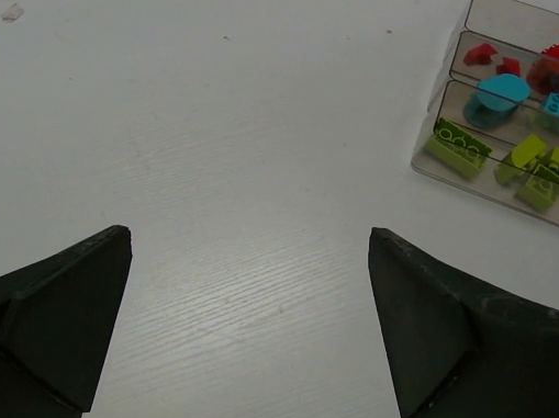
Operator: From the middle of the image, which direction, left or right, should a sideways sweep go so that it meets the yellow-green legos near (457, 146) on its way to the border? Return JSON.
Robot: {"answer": "right"}
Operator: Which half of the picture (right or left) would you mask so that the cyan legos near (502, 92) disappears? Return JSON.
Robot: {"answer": "right"}
